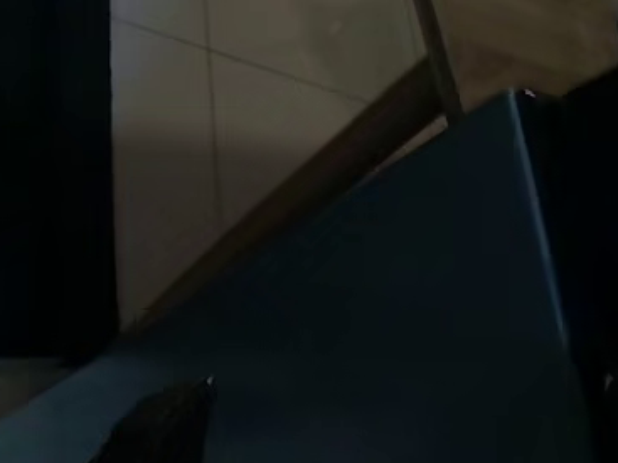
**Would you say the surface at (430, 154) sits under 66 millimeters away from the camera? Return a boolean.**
False

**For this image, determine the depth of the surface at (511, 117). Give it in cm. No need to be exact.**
15 centimeters.

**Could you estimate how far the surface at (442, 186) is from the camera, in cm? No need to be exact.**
16 centimeters.

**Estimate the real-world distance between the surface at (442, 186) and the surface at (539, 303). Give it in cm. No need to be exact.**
4 centimeters.

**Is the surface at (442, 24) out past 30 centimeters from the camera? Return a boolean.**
True

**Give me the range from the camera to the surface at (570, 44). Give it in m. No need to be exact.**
0.58 meters.

